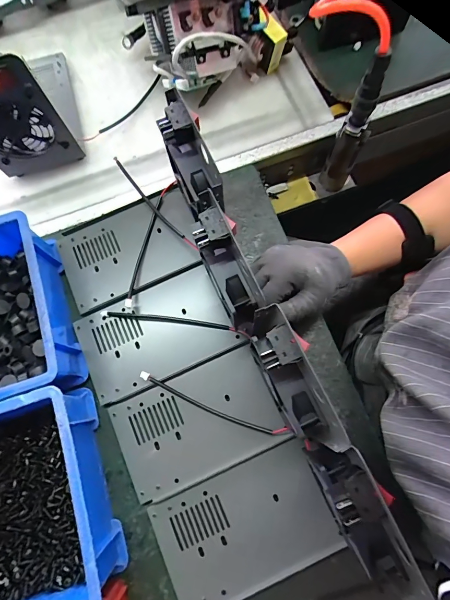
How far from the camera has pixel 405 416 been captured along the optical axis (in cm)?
31.3

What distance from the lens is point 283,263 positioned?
384 mm

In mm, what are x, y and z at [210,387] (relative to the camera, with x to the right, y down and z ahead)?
(-17, 102, 402)

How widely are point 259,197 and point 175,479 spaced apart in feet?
1.202

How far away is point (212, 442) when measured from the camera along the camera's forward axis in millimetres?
387

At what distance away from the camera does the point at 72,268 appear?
45.1 centimetres

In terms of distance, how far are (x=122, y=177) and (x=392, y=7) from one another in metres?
0.435

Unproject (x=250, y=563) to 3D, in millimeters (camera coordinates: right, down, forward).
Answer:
(26, 271, 355)

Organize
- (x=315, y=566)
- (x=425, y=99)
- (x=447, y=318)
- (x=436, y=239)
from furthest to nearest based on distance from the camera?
(x=425, y=99) → (x=436, y=239) → (x=315, y=566) → (x=447, y=318)

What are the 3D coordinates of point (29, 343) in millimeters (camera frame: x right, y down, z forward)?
(-225, 50, 398)

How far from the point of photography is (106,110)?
61.9 cm

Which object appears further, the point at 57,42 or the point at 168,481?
the point at 57,42

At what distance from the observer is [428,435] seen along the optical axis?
0.267 metres

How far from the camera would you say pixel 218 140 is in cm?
50.7

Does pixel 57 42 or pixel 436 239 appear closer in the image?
pixel 436 239

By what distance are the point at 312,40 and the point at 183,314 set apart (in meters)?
0.473

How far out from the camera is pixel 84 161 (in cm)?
51.4

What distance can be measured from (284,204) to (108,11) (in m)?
0.466

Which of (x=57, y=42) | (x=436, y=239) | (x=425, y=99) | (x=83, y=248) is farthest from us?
(x=57, y=42)

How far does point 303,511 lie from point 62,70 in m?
0.710

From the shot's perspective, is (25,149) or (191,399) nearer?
(191,399)

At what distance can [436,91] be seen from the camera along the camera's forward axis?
51.8 centimetres

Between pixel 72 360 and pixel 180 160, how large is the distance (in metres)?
0.259
